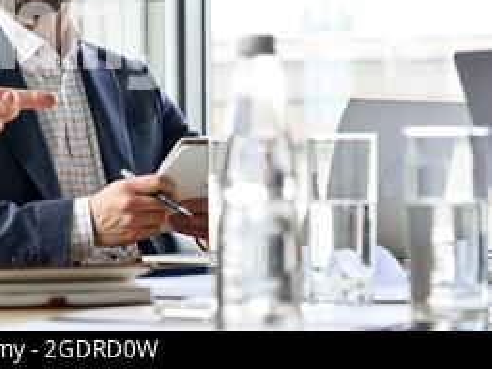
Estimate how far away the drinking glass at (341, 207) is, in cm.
163.2
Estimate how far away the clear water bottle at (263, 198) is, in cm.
137.0
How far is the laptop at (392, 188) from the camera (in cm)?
208.7
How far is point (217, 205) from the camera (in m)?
1.795
